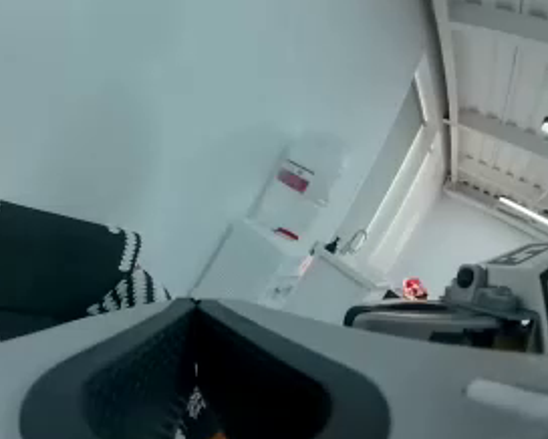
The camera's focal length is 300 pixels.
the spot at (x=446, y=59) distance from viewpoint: 2535 millimeters
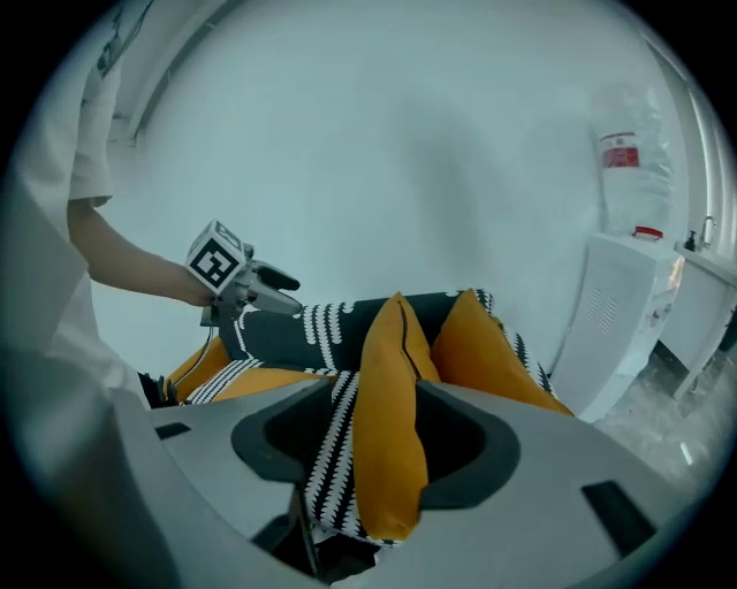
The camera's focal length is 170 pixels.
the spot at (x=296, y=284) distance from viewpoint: 326 millimeters
